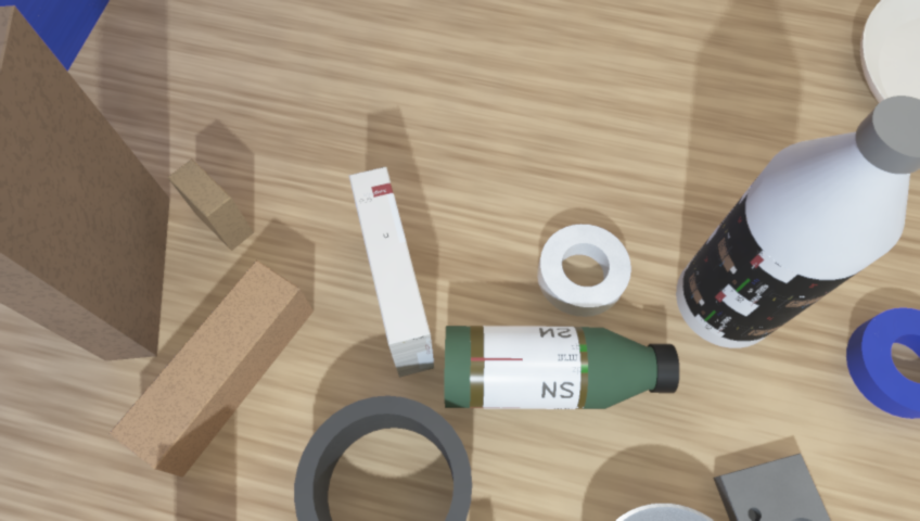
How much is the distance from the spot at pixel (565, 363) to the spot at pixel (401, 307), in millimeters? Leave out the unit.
100
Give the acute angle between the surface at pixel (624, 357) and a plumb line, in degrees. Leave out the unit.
66
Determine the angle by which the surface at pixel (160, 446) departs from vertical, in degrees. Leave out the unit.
90
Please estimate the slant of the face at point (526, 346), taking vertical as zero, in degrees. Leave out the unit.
76
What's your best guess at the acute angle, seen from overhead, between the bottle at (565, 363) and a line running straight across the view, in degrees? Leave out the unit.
0
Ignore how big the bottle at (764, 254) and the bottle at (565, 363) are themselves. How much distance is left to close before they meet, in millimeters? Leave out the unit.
30
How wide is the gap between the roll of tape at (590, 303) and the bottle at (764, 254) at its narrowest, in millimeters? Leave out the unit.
35
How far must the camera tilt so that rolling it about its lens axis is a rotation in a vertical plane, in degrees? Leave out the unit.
66
